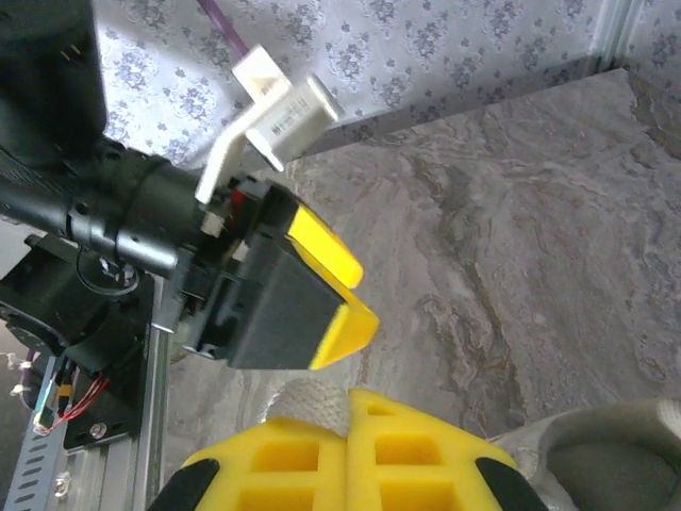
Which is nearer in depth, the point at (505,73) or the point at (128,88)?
point at (128,88)
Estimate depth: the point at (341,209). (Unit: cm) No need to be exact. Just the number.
54
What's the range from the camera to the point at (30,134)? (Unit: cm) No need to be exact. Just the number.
15
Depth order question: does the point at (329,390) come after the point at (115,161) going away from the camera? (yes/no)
No
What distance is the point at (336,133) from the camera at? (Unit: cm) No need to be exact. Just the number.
67
